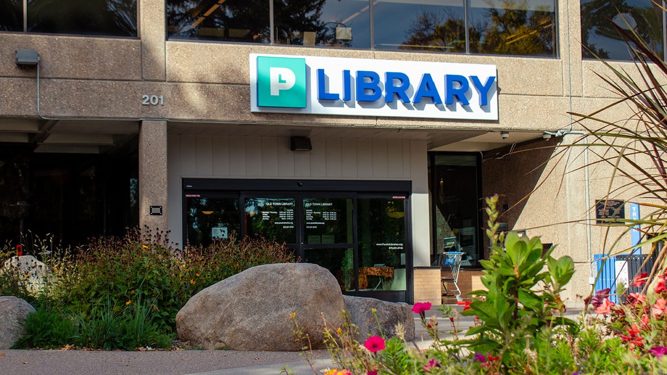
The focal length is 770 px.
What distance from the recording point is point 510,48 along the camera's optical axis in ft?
48.7

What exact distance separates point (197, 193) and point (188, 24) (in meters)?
3.23

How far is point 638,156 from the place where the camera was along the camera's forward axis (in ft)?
49.3

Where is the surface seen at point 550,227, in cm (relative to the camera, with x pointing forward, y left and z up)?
(1536, -433, -80)

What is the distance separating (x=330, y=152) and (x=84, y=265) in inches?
289

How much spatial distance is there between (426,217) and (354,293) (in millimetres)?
2202

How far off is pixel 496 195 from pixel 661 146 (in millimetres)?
902

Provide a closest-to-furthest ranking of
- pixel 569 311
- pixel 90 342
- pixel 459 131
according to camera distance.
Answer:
1. pixel 90 342
2. pixel 569 311
3. pixel 459 131

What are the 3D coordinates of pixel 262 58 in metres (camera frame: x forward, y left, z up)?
(13.23, 1.22, 2.22)

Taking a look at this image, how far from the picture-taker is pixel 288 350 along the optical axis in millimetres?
7812

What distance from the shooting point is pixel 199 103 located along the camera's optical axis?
13.0 meters

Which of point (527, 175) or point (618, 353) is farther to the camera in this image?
point (527, 175)

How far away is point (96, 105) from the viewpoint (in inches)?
494

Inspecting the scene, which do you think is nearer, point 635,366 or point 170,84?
point 635,366

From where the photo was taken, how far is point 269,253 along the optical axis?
10672 millimetres

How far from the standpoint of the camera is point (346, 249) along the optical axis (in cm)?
1559

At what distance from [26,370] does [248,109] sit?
7.63 meters

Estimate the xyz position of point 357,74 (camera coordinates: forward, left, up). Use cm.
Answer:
(1368, -42, 200)

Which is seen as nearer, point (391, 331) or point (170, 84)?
point (391, 331)

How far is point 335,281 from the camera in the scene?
8164mm

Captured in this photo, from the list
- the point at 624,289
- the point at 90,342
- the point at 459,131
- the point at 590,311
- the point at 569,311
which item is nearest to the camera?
the point at 624,289

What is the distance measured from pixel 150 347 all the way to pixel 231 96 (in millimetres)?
6145

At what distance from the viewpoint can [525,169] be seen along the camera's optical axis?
16.5 m
